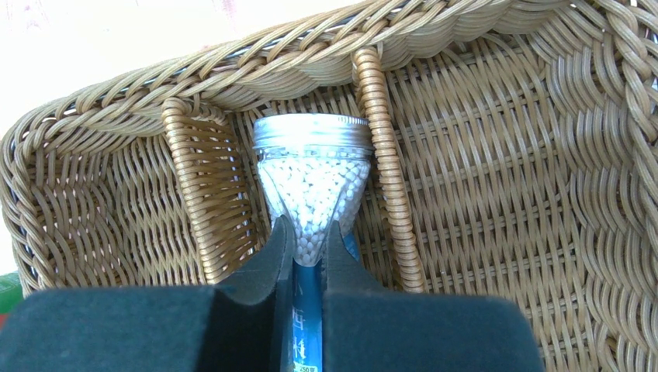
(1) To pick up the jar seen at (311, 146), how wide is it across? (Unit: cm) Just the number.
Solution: 4.3
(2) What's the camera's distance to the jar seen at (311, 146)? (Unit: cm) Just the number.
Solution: 13.7
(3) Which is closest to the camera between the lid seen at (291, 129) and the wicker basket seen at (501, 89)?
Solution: lid
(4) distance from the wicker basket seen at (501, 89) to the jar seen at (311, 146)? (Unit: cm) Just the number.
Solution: 10.8
